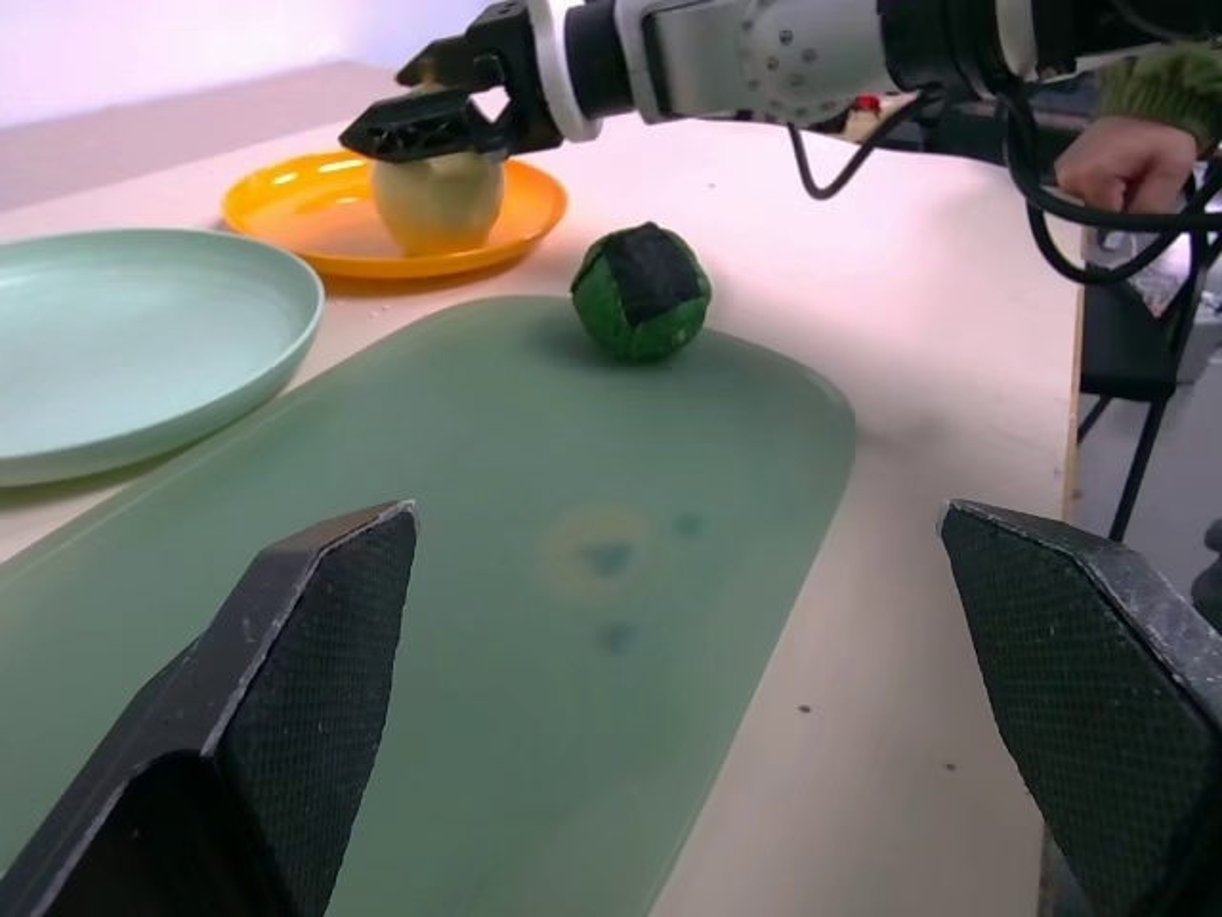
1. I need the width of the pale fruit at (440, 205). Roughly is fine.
Somewhere near 7 centimeters.
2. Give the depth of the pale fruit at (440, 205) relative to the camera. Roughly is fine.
39 centimeters, roughly.
